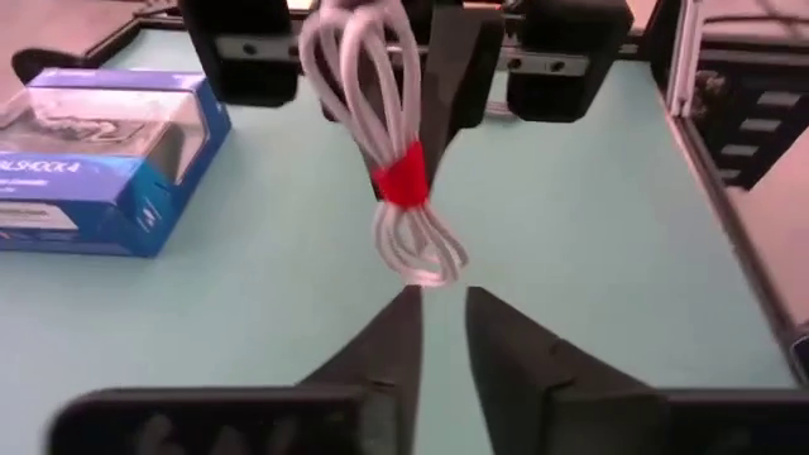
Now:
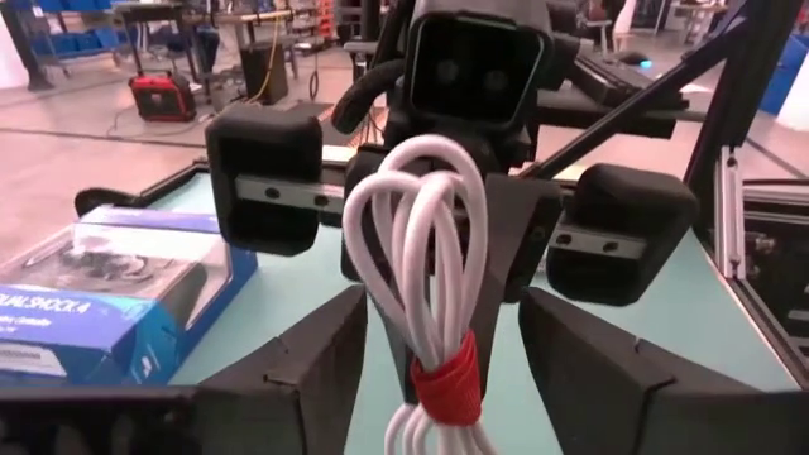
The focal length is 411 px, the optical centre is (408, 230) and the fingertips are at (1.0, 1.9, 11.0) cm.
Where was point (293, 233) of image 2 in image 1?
[276, 86]
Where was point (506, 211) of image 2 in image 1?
[452, 39]
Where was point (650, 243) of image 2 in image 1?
[591, 59]
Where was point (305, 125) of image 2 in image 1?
out of view
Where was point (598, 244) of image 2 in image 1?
[545, 65]
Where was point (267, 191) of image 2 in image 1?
[244, 47]
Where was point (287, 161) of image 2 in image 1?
[257, 15]
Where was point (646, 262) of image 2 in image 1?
[589, 78]
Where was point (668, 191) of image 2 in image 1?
[602, 4]
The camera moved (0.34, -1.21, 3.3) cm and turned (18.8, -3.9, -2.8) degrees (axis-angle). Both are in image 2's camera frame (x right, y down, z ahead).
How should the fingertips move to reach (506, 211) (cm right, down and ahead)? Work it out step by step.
In image 1: (452, 39)
Lens distortion: small, but the shift is too small to rely on once the turn is undone
Estimated depth ~ 14.4 cm
Right of the camera = (x - centre x) * depth / focal length = (506 - 408) * 14.4 / 411 = 3.4 cm
Down from the camera = (y - centre y) * depth / focal length = (211 - 230) * 14.4 / 411 = -0.7 cm
From the fingertips = (right, down, depth) - fingertips = (3.4, -0.7, 14.4) - (1.0, 1.9, 11.0) = (2.4, -2.6, 3.4) cm
Between the fingers? no
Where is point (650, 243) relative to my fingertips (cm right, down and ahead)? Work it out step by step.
In image 1: (591, 59)
Lens distortion: small
With the camera's turn undone = (591, 59) rotated by (-18.8, 3.9, 2.8) degrees = (615, 209)
Disparity in x = 615 - 650 = -35 px
Pixels from centre = 615 - 408 = 207 px
Depth = (focal length * move right - pixels from centre * move ahead) / disparity = (411 * 0.34 - 207 * 3.3) / (-35) = (139.74 - 683.1) / (-35) = -543.36 / (-35) = 15.5 cm
Right of the camera = (x - centre x) * depth / focal length = (650 - 408) * 15.5 / 411 = 9.1 cm
Down from the camera = (y - centre y) * depth / focal length = (243 - 230) * 15.5 / 411 = 0.5 cm
From the fingertips = (right, down, depth) - fingertips = (9.1, 0.5, 15.5) - (1.0, 1.9, 11.0) = (8.1, -1.4, 4.5) cm
Between the fingers? no
